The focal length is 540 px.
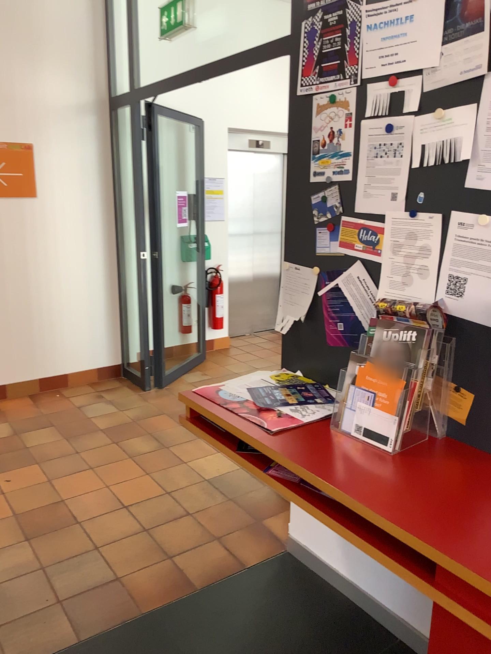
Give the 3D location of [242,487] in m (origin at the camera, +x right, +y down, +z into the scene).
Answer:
(-0.01, 0.95, 3.07)

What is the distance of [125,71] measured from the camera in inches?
175

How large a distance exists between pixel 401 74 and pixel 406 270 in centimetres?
60

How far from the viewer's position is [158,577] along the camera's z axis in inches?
92.0

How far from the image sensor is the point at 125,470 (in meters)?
3.25

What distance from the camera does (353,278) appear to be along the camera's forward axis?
1910mm

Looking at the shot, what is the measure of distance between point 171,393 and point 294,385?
8.64ft

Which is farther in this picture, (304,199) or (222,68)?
(222,68)

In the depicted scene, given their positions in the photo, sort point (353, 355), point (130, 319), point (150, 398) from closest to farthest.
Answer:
point (353, 355)
point (150, 398)
point (130, 319)

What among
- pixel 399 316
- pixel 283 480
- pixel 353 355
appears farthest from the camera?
pixel 353 355

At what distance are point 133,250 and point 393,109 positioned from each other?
131 inches

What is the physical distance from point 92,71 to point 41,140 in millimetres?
707

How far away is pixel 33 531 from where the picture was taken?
2.66m

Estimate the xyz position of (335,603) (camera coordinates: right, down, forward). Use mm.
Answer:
(362, 1134, 2178)

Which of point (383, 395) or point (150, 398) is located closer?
point (383, 395)

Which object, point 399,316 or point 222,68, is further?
point 222,68

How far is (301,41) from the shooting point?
1975 mm

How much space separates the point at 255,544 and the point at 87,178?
3218mm

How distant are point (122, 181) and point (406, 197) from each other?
11.2 ft

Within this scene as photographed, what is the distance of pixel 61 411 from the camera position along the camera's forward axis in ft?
13.5

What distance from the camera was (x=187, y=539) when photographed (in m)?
2.60

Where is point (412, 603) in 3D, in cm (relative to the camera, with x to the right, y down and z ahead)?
(62, 105, 203)

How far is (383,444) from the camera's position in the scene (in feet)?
5.26
